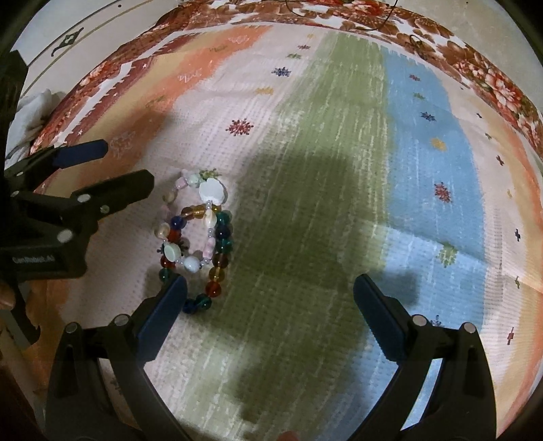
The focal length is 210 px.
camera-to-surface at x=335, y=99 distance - 18.4 cm
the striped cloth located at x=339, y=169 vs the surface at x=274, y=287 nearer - the surface at x=274, y=287
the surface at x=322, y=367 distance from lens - 9.6 cm
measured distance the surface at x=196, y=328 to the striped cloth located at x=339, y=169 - 14.8 cm
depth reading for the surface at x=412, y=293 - 10.9 cm
